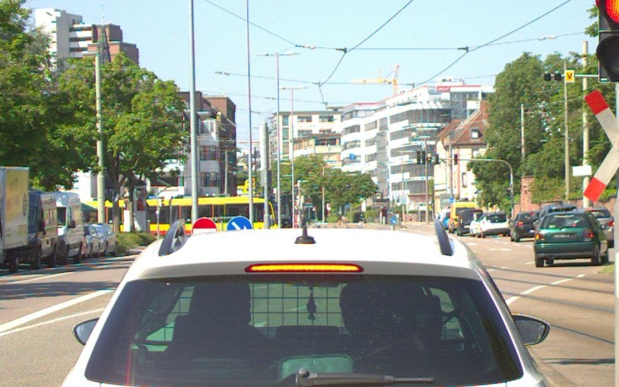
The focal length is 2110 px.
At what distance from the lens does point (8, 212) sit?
202 ft

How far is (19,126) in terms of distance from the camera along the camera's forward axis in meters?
76.8

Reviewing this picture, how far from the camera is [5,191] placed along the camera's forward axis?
200 feet

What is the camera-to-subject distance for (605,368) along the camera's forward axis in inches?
697
